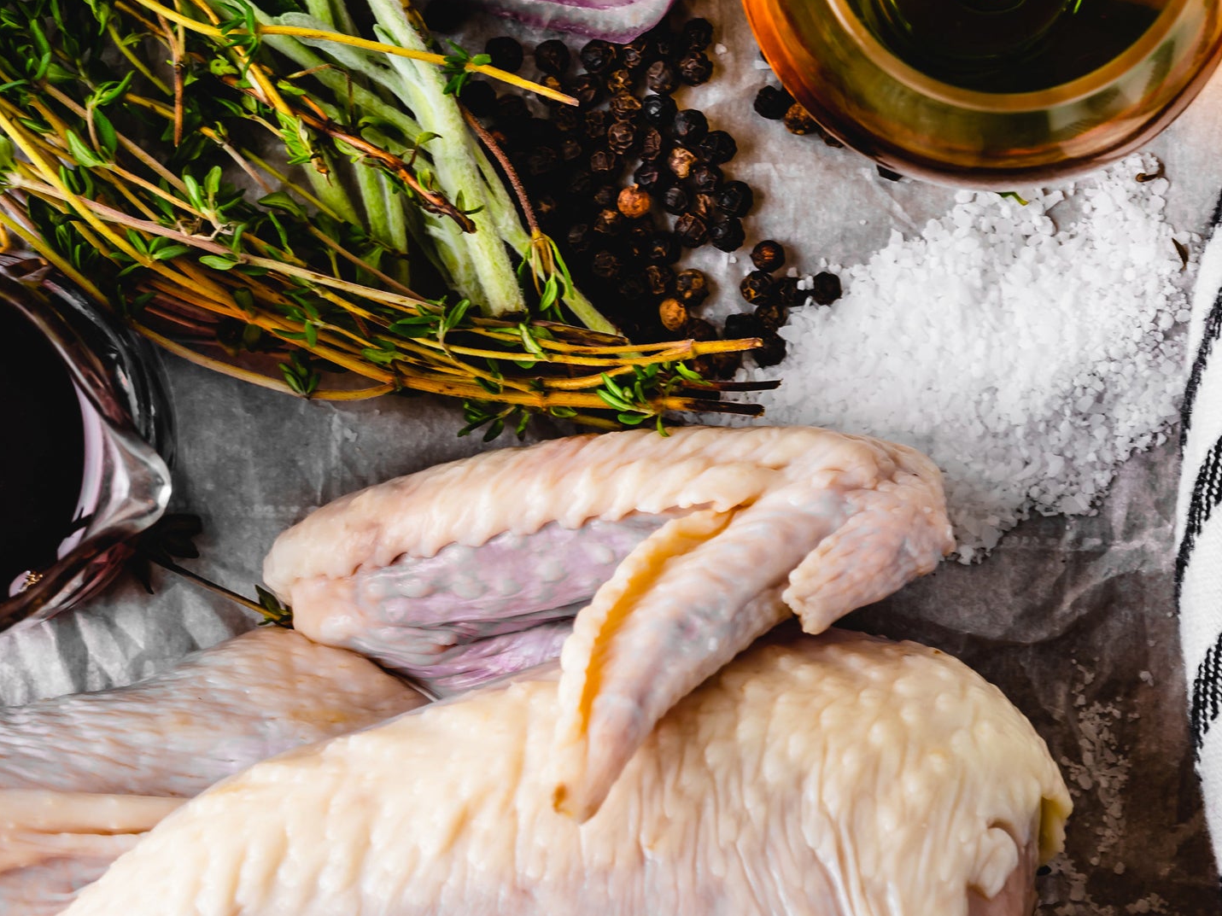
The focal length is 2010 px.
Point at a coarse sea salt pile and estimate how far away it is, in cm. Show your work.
Pixel: (1006, 346)
Opposite edges: (777, 419), (1186, 276)
Apparent size = sqrt((1186 - 777)^2 + (419 - 276)^2) = 433 px
Physical size: about 6.1 cm
Depth = focal length * physical size / apparent size = 2010 * 6.1 / 433 = 28.3 cm
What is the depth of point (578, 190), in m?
0.292
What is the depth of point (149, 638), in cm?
29.9
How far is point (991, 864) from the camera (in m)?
0.241
